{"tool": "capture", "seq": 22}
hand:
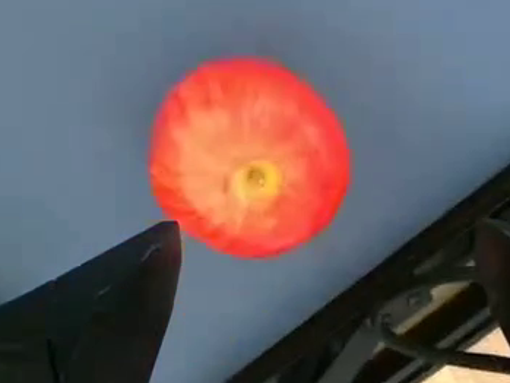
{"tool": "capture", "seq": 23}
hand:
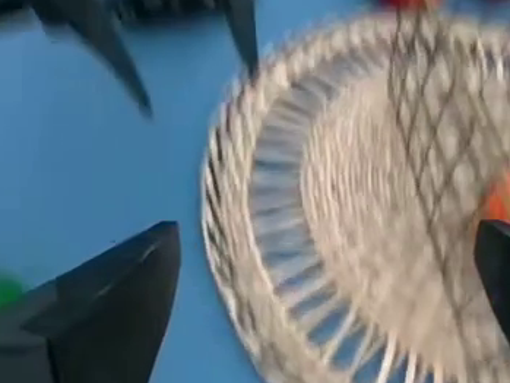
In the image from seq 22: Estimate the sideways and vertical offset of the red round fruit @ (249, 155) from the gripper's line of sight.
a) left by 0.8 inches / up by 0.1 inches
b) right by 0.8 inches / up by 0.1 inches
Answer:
a) left by 0.8 inches / up by 0.1 inches
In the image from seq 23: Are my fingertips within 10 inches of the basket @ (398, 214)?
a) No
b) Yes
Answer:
b) Yes
